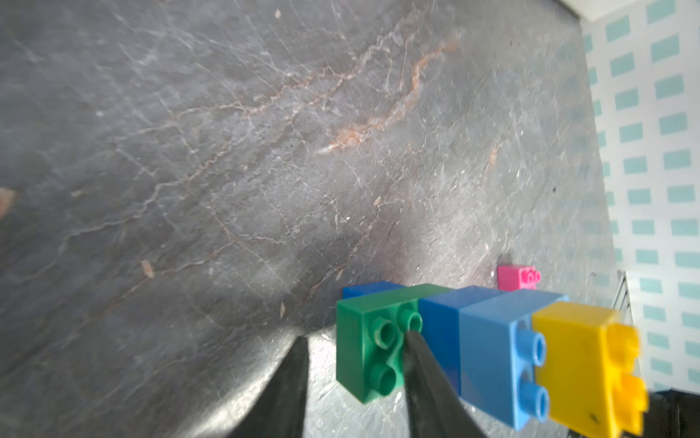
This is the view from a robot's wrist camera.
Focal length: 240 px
Is the light blue brick seen at <497, 362> or the green brick seen at <375, 318> nearer my end effector?

The green brick is the nearer one.

